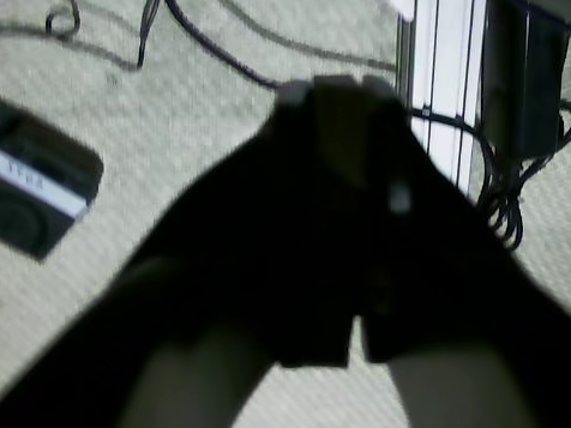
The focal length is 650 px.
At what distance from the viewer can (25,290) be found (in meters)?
0.694

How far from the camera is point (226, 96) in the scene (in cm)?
60.0

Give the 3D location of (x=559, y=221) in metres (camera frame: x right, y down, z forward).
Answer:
(0.276, 0.007, 0.642)

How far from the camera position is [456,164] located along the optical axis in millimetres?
604

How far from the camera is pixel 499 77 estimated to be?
1.772ft

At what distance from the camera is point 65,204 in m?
0.614

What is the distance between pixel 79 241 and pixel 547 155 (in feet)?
1.492

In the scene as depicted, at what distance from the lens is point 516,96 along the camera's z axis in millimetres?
527

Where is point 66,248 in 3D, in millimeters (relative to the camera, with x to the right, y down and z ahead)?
(-217, 32, 673)

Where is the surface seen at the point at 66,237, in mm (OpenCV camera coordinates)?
(-215, 21, 667)

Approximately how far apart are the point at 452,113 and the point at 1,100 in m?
0.405

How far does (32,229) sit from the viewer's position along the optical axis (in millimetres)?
626

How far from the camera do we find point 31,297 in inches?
27.55

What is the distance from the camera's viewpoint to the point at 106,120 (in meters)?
0.608

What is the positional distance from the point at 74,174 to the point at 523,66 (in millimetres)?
406
